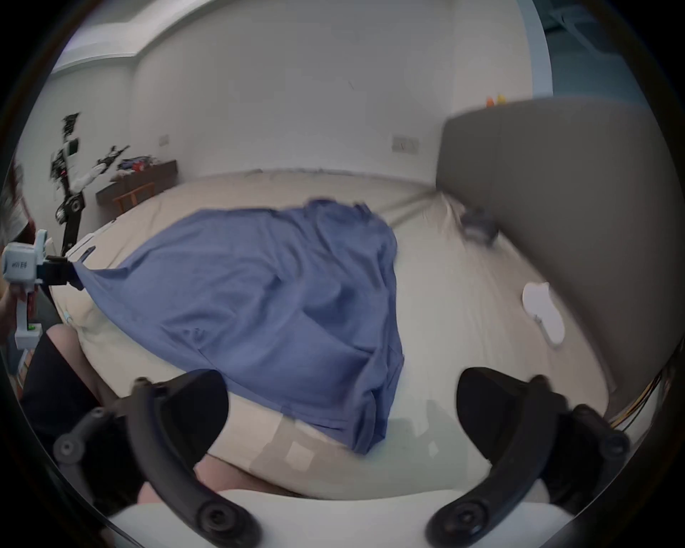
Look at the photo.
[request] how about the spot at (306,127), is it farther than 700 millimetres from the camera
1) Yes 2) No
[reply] 1) Yes
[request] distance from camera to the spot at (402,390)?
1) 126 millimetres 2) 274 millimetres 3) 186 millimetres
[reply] 3) 186 millimetres
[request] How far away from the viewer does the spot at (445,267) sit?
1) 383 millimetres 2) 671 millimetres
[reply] 1) 383 millimetres
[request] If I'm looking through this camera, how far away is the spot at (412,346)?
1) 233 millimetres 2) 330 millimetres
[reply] 1) 233 millimetres
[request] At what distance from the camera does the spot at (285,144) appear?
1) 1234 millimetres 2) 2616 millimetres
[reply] 1) 1234 millimetres
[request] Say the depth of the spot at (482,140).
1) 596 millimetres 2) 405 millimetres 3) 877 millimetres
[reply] 1) 596 millimetres
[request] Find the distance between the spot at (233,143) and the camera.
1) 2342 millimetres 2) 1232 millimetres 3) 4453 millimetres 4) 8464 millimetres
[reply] 2) 1232 millimetres
